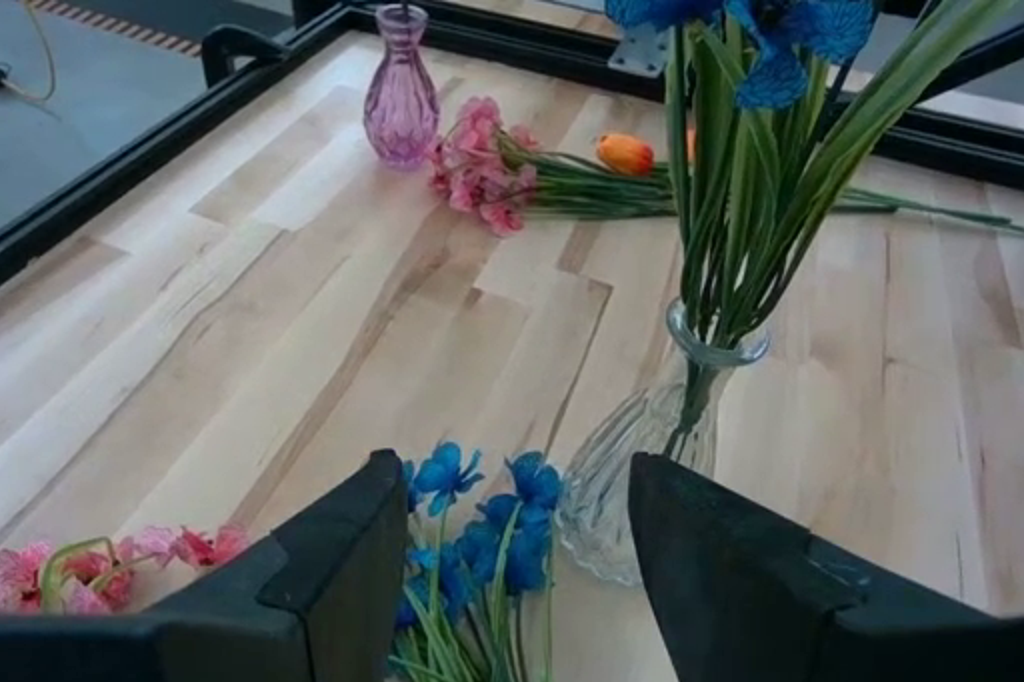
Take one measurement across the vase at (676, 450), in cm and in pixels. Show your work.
Physical span ≈ 4.8 cm
Edges: (615, 411), (711, 472)
Span in the image = √((711 - 615)² + (472 - 411)²) = 114 px
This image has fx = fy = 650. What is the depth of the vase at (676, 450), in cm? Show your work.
Depth = focal length · physical span / span in the image = 650 · 4.8 / 114 = 27.4 cm
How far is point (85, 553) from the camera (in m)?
0.28
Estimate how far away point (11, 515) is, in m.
0.31
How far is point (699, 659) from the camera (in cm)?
8.2
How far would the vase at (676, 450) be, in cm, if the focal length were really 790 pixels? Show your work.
Depth = focal length · physical span / span in the image = 790 · 4.8 / 114 = 33.3 cm
